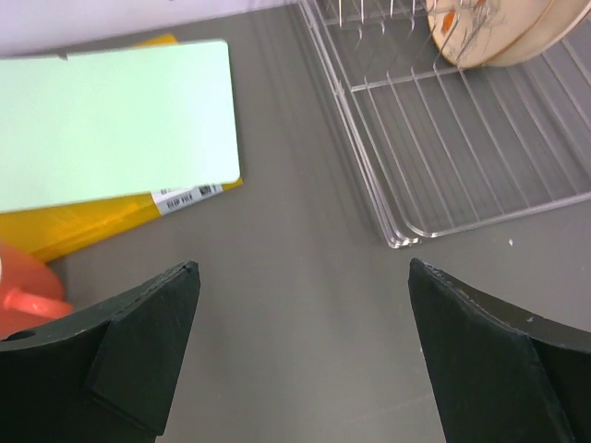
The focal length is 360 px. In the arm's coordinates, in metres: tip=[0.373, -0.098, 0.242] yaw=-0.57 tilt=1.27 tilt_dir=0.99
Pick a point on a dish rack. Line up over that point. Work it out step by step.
Dish rack: at (460, 149)
Where the gripper would land: (298, 329)
Error right in the picture ≈ 0.191 m
Error up in the picture ≈ 0.203 m
Picture right, in the arm's axes = (cos(yaw), sin(yaw)) = (cos(-0.57), sin(-0.57)) = (0.842, -0.540)
Picture up, in the arm's axes = (-sin(yaw), cos(yaw)) = (0.540, 0.842)
Move = error right * picture right + error up * picture up = 0.191 * (0.842, -0.540) + 0.203 * (0.540, 0.842) = (0.270, 0.068) m
Target = tip + move = (0.373, -0.098) + (0.270, 0.068) = (0.643, -0.030) m
Length of the move = sqrt(0.270^2 + 0.068^2) = 0.278 m
Already lined up (within 0.02 m)? 0.278 >= 0.02, so no
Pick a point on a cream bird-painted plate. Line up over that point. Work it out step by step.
Cream bird-painted plate: at (473, 31)
Where the gripper would land: (298, 329)
Error right in the picture ≈ 0.196 m
Error up in the picture ≈ 0.315 m
Picture right, in the arm's axes = (cos(yaw), sin(yaw)) = (cos(-0.57), sin(-0.57)) = (0.842, -0.540)
Picture up, in the arm's axes = (-sin(yaw), cos(yaw)) = (0.540, 0.842)
Move = error right * picture right + error up * picture up = 0.196 * (0.842, -0.540) + 0.315 * (0.540, 0.842) = (0.335, 0.159) m
Target = tip + move = (0.373, -0.098) + (0.335, 0.159) = (0.708, 0.061) m
Length of the move = sqrt(0.335^2 + 0.159^2) = 0.371 m
Already lined up (within 0.02 m)? 0.371 >= 0.02, so no
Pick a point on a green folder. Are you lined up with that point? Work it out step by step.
Green folder: at (99, 125)
Where the gripper would land: (298, 329)
Error right in the picture ≈ -0.232 m
Error up in the picture ≈ 0.225 m
Picture right, in the arm's axes = (cos(yaw), sin(yaw)) = (cos(-0.57), sin(-0.57)) = (0.842, -0.540)
Picture up, in the arm's axes = (-sin(yaw), cos(yaw)) = (0.540, 0.842)
Move = error right * picture right + error up * picture up = -0.232 * (0.842, -0.540) + 0.225 * (0.540, 0.842) = (-0.074, 0.315) m
Target = tip + move = (0.373, -0.098) + (-0.074, 0.315) = (0.299, 0.217) m
Length of the move = sqrt((-0.074)^2 + 0.315^2) = 0.324 m
Lined up (within 0.02 m)? 0.324 >= 0.02, so no
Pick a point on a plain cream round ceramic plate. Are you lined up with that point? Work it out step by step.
Plain cream round ceramic plate: at (563, 16)
Where the gripper would land: (298, 329)
Error right in the picture ≈ 0.249 m
Error up in the picture ≈ 0.271 m
Picture right, in the arm's axes = (cos(yaw), sin(yaw)) = (cos(-0.57), sin(-0.57)) = (0.842, -0.540)
Picture up, in the arm's axes = (-sin(yaw), cos(yaw)) = (0.540, 0.842)
Move = error right * picture right + error up * picture up = 0.249 * (0.842, -0.540) + 0.271 * (0.540, 0.842) = (0.356, 0.094) m
Target = tip + move = (0.373, -0.098) + (0.356, 0.094) = (0.729, -0.004) m
Length of the move = sqrt(0.356^2 + 0.094^2) = 0.368 m
Lined up (within 0.02 m)? 0.368 >= 0.02, so no
